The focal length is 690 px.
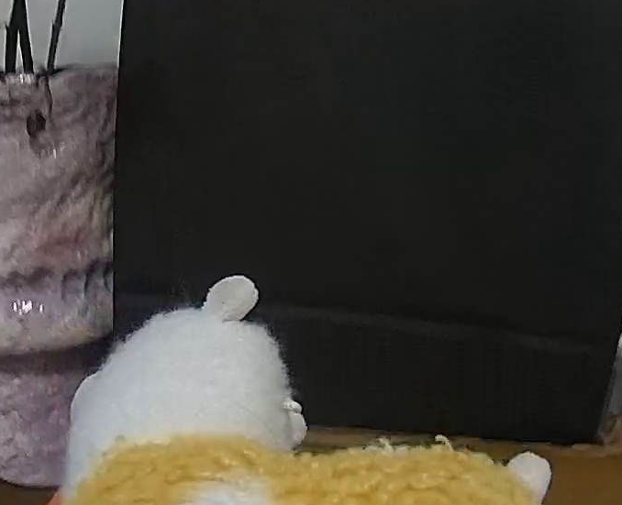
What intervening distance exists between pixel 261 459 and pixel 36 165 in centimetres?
24.7

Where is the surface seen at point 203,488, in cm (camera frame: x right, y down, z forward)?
(-1.8, 3.9, 10.8)

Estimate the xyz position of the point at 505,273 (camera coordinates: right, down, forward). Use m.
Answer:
(0.090, 0.008, 0.309)

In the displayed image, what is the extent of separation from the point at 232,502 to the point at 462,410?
239 mm

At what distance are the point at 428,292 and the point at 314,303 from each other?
55 mm

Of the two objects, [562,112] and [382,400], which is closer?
[562,112]

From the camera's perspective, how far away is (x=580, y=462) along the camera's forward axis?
0.316m

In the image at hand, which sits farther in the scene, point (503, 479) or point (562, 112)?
point (562, 112)

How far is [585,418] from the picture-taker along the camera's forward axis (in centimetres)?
31.7

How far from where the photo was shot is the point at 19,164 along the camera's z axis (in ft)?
1.020

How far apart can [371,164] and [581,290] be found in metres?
0.114

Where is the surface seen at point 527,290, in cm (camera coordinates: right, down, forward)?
(10.1, 1.6, 30.9)

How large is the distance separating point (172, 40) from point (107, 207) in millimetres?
94

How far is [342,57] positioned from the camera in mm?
299

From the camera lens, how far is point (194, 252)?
0.326 m

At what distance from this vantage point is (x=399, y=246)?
314mm

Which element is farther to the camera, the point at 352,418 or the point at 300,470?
the point at 352,418

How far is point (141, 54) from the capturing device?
0.308 metres

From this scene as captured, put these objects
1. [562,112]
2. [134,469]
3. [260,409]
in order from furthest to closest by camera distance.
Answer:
[562,112] → [260,409] → [134,469]

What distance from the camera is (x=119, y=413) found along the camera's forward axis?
0.444 ft

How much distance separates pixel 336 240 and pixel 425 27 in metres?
0.106

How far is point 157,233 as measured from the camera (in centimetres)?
32.6

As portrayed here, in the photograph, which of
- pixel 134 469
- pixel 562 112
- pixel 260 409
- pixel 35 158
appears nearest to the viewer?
pixel 134 469
